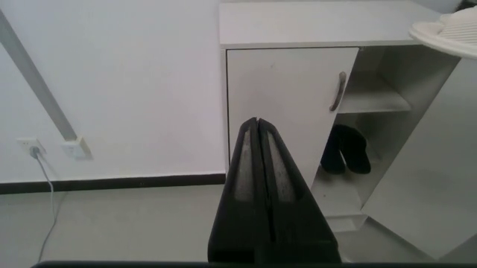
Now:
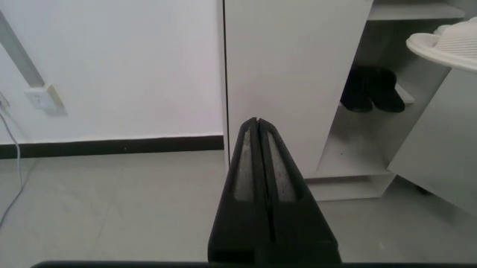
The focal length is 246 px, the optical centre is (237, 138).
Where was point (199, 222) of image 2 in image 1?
[206, 251]
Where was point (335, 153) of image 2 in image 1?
[319, 195]
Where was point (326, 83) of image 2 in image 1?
[306, 161]
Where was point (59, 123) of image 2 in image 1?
[86, 165]
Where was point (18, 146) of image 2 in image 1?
[50, 183]
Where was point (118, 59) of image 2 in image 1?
[138, 120]
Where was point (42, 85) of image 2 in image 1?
[75, 138]
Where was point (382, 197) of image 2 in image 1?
[359, 229]
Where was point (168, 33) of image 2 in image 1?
[181, 102]
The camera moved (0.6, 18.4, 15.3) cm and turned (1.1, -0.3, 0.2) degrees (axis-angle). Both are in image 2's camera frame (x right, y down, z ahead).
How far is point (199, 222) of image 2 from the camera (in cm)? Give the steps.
Match in image 1: (206, 251)
Lens distortion: small
With the camera's turn undone = (206, 251) rotated by (-1.1, 0.3, -0.2) degrees = (207, 257)
Disparity in y = 257 - 222 = 35 px
Pixels from centre = 257 - 138 = 119 px
Depth = (focal length · move down - pixels from centre · move ahead) / disparity = (246 · 18.4 - 119 · 15.3) / 35 = (4526.4 - 1820.7) / 35 = 2705.7 / 35 = 77.3 cm
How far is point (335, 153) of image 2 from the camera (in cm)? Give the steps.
Match in image 1: (319, 195)
Lens distortion: small
With the camera's turn undone = (319, 195) rotated by (-1.1, 0.3, -0.2) degrees = (321, 200)
Disparity in y = 200 - 153 = 47 px
Pixels from centre = 200 - 138 = 62 px
Depth = (focal length · move down - pixels from centre · move ahead) / disparity = (246 · 18.4 - 62 · 15.3) / 47 = (4526.4 - 948.6) / 47 = 3577.8 / 47 = 76.1 cm
